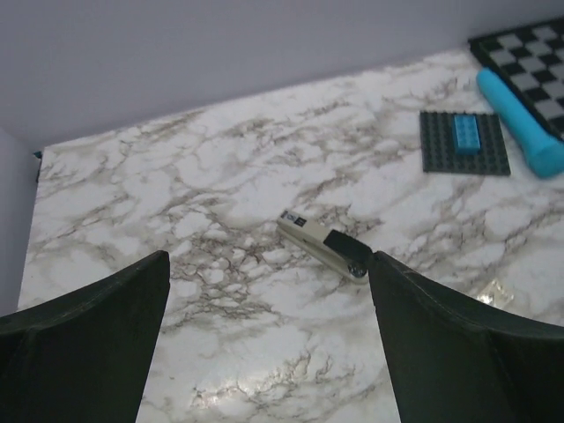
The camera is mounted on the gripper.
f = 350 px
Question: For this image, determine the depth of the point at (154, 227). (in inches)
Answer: 21.3 in.

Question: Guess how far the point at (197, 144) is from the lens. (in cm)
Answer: 62.0 cm.

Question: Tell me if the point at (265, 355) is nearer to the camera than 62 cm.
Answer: Yes.

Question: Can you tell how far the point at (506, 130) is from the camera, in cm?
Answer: 56.8 cm.

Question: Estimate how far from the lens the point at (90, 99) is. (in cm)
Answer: 60.7 cm.

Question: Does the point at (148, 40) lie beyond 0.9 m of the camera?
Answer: No.

